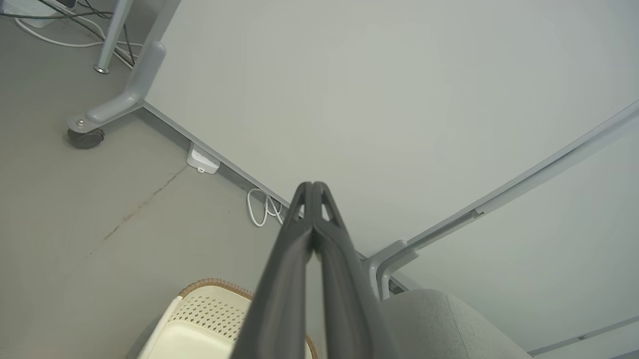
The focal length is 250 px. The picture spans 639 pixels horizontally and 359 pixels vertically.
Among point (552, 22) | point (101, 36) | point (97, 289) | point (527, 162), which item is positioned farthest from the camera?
point (101, 36)

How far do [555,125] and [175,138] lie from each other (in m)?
1.092

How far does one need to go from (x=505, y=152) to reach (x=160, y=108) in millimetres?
980

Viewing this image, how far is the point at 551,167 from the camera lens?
691 millimetres

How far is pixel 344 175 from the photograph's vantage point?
75.1 cm

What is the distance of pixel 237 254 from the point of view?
658 millimetres

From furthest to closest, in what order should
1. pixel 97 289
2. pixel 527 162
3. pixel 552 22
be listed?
pixel 527 162
pixel 552 22
pixel 97 289

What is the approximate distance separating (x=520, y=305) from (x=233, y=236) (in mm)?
1279

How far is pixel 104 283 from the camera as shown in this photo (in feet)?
1.387

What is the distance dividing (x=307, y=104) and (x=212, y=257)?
457 mm

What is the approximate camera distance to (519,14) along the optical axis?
0.506 m

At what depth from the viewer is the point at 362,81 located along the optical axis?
60.2cm

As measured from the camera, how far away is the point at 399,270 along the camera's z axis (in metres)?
0.980

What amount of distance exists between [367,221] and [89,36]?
1.129 m

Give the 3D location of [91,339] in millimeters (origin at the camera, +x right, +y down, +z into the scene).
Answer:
(-370, 272, 365)

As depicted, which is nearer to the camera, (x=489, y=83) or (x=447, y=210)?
(x=489, y=83)

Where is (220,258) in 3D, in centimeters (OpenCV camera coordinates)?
(-25.3, 22.2, 61.4)

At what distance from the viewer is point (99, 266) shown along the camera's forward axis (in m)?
0.433

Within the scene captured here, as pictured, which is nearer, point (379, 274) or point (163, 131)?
point (163, 131)

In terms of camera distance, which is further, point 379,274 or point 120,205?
point 379,274

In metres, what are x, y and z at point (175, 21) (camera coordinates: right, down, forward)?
(-0.336, -0.352, 0.553)

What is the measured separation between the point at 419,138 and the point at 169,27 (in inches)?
27.18

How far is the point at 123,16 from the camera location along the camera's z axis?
2.132 feet
